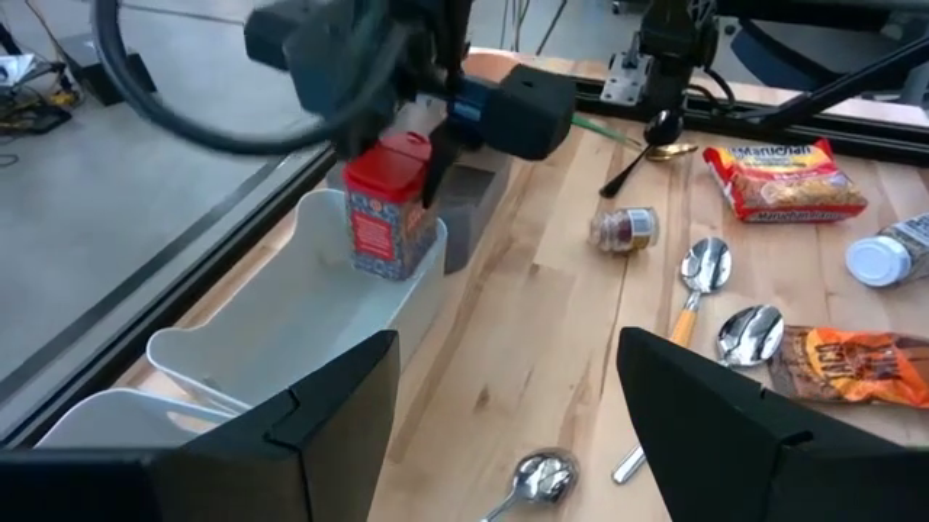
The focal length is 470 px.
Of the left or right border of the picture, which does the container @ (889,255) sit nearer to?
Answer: right
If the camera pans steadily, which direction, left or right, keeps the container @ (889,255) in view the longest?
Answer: right
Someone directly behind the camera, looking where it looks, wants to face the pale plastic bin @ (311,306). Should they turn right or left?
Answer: left
